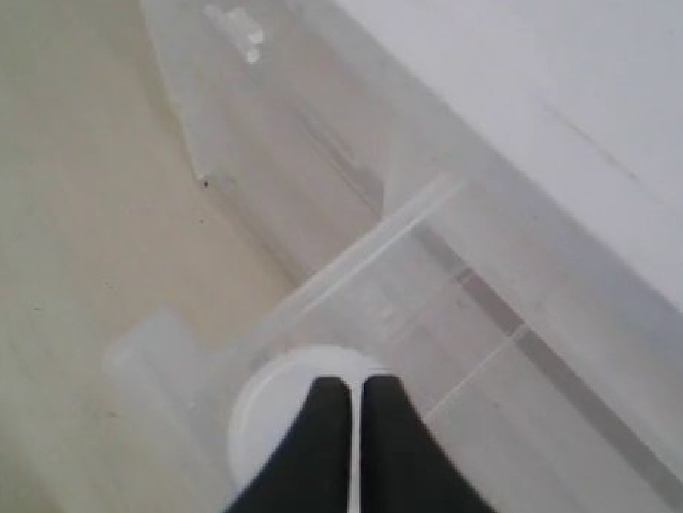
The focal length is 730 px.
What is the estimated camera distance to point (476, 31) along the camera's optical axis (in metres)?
0.192

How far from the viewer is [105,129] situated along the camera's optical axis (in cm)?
49.0

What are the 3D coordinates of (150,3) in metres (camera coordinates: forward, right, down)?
(0.347, -0.091, -0.120)

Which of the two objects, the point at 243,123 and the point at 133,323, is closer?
the point at 243,123

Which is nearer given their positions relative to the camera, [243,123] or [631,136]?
[631,136]

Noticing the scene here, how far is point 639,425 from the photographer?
222 mm

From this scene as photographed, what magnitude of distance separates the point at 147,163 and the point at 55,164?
0.188ft

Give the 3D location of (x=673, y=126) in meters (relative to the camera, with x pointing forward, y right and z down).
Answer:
(0.175, 0.081, -0.032)

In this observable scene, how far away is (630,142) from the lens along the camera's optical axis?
0.564 feet

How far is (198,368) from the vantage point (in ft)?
0.562

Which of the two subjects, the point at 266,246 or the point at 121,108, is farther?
the point at 121,108

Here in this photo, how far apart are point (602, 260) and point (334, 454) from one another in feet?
0.302

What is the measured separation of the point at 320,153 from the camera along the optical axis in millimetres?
289

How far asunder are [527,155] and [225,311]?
27.7 cm

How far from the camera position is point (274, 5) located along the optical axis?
25.0cm

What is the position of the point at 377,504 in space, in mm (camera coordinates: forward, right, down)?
(86, 4, 29)

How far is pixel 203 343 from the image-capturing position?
40.7 centimetres

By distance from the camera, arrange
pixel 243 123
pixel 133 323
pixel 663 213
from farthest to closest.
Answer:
pixel 133 323
pixel 243 123
pixel 663 213

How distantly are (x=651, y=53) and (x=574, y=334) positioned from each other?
0.287 ft

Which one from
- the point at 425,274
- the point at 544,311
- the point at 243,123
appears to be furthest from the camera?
the point at 243,123

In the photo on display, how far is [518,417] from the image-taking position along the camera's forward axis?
0.945ft

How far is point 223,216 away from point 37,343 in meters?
0.126

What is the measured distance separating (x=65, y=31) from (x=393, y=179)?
15.60 inches
